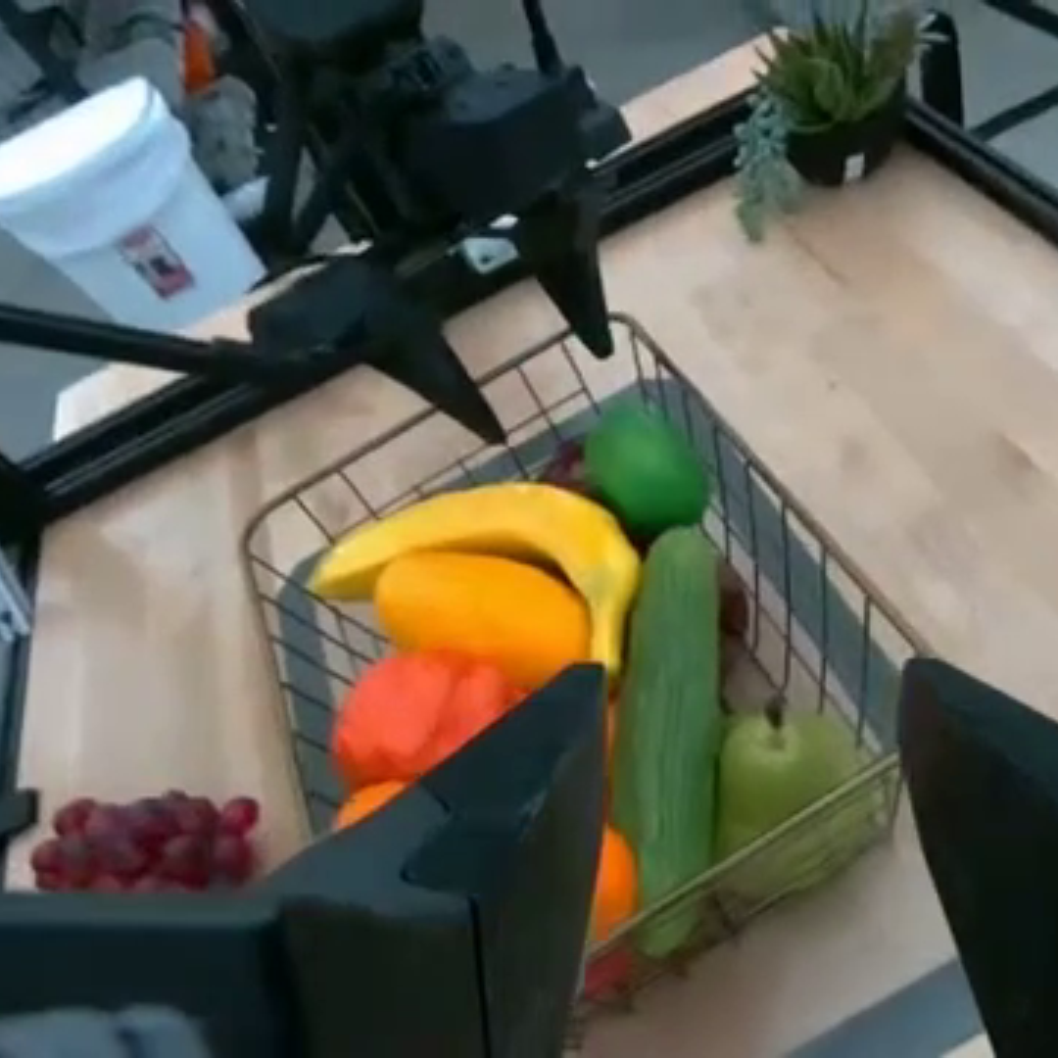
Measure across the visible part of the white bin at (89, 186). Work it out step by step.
Physical size ≈ 37.5 cm
Edge pixels: (50, 260), (201, 174)
Size in the image = √((201 − 50)² + (260 − 174)²) = 174 px
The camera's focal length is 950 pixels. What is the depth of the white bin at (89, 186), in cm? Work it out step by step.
Depth = focal length × physical size / size in the image = 950 × 37.5 / 174 = 204.7 cm
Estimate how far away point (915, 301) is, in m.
0.600
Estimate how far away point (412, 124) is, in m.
0.350
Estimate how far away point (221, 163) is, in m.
2.556
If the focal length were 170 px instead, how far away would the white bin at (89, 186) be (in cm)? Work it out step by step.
Depth = focal length × physical size / size in the image = 170 × 37.5 / 174 = 36.6 cm
